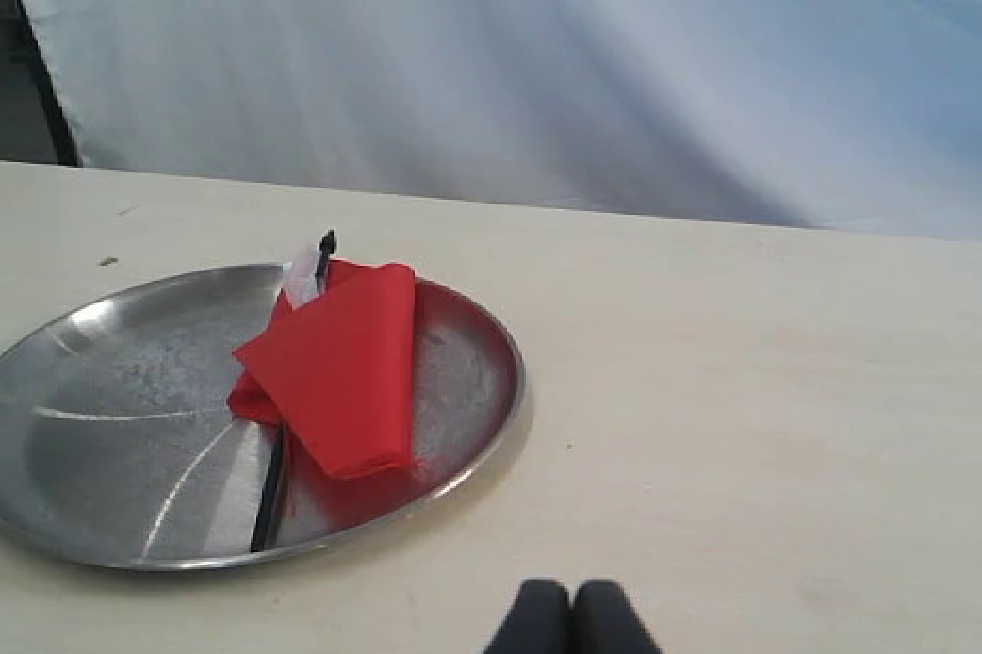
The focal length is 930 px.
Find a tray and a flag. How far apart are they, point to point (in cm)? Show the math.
Tray: pixel (98, 434), depth ~ 41.6 cm
Flag: pixel (340, 359), depth ~ 42.3 cm
Offset in the image plane ~ 11.1 cm
Depth offset = 42.3 - 41.6 = 0.7 cm
Distance = sqrt(offset in the image plane**2 + depth offset**2) = sqrt(11.1**2 + 0.7**2) = 11.1 cm
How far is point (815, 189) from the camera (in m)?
0.806
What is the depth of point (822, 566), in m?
0.366
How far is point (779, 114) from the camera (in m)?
0.767
